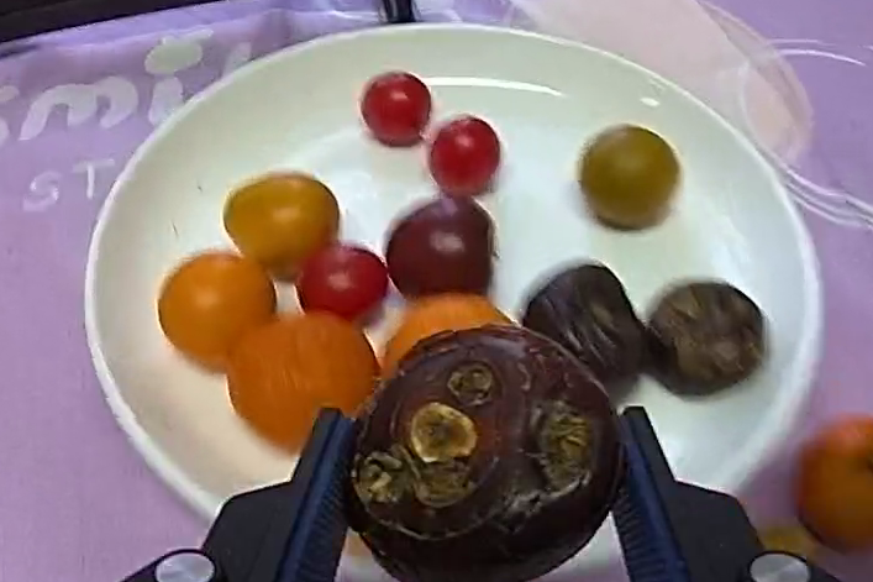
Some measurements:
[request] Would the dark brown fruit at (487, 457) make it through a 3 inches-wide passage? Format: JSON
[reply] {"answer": true}
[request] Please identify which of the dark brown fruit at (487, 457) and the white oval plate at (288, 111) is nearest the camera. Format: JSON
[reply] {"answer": "dark brown fruit"}
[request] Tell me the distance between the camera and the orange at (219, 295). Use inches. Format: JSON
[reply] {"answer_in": 8.8}
